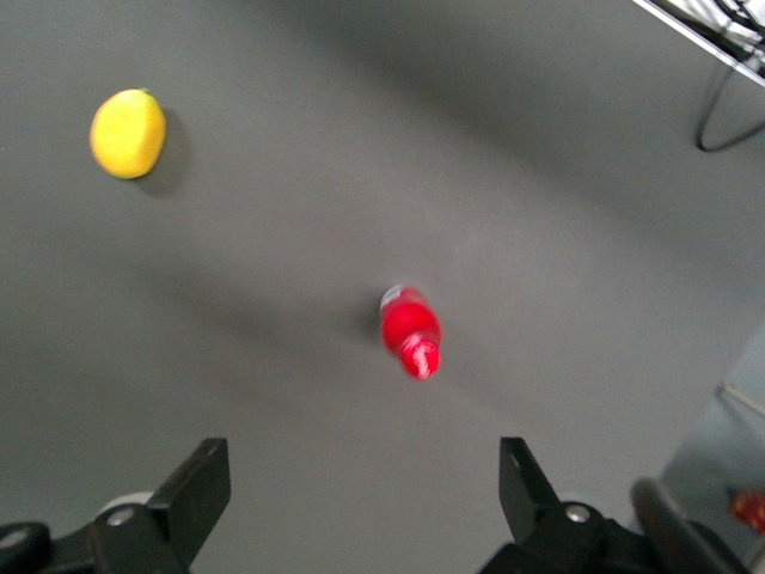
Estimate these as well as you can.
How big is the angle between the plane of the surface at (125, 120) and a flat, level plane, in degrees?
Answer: 17
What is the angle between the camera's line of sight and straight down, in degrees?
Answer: 8
